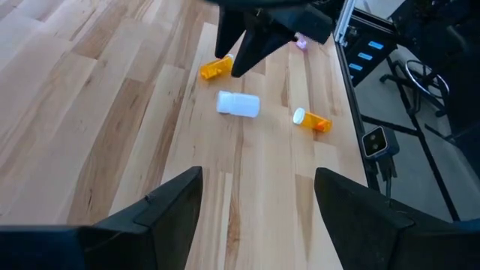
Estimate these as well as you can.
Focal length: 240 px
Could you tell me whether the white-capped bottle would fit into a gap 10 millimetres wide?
no
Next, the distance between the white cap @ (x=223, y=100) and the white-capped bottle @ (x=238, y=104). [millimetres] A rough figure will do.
The 3D distance between the white cap @ (x=223, y=100) and the white-capped bottle @ (x=238, y=104) comes to 23 millimetres.
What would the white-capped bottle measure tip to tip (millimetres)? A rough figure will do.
End to end, the white-capped bottle spans about 64 millimetres.
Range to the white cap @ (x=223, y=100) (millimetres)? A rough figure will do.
The z-distance from the camera to the white cap @ (x=223, y=100) is 362 millimetres.
